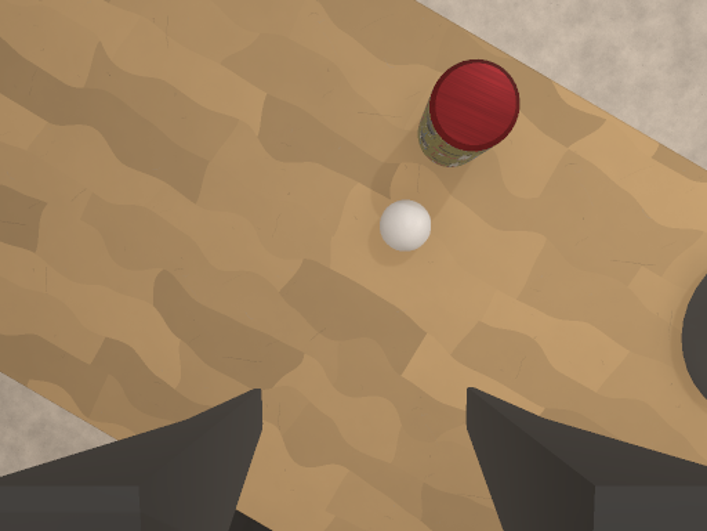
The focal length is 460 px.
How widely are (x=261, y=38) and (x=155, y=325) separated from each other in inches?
12.52

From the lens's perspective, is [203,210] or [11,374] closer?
[203,210]

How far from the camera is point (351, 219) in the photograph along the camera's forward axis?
47.3 centimetres

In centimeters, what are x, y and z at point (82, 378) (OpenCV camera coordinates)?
(-30.0, 12.4, 51.0)

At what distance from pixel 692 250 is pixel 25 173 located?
688 millimetres

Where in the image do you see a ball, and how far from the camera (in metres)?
(405, 226), 0.421 metres

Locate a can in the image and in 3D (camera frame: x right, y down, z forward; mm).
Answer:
(468, 112), at (84, -111, 337)

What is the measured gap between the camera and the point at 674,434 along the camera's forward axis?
476 millimetres

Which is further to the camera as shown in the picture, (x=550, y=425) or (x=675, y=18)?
(x=675, y=18)

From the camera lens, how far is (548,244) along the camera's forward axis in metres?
0.463

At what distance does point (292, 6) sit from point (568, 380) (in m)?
0.469

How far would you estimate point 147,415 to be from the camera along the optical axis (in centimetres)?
51.0

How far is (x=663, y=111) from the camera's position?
1282 mm

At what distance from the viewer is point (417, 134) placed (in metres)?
0.459

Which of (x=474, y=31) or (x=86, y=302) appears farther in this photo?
(x=474, y=31)

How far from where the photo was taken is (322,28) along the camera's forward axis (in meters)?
0.454

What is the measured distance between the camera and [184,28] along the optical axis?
1.518 feet

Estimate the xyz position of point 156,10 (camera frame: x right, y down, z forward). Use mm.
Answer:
(-197, -255, 462)

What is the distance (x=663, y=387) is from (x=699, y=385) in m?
0.030
